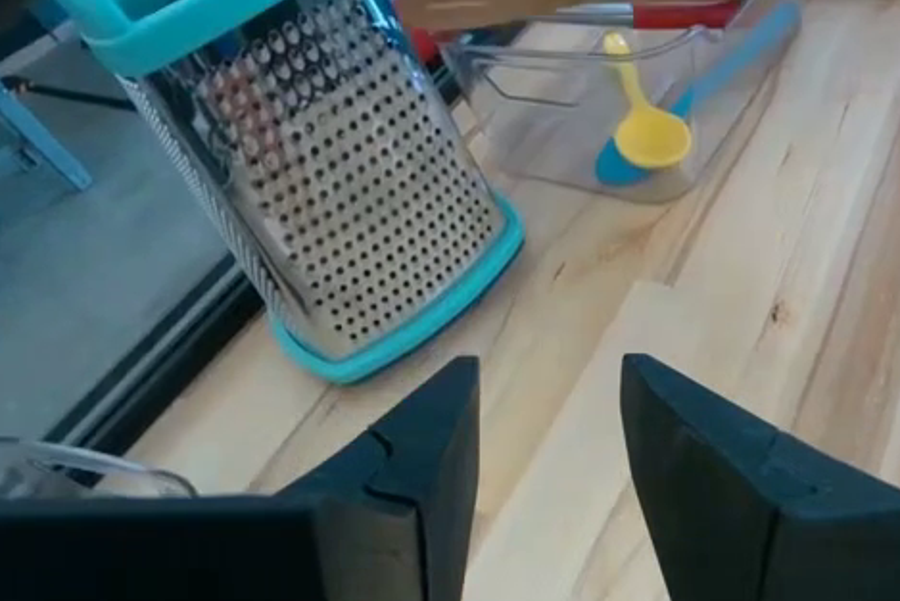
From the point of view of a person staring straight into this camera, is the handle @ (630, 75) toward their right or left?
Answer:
left
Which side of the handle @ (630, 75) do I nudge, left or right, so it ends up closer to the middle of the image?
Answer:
right
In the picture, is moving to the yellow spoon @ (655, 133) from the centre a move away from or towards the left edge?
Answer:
away from
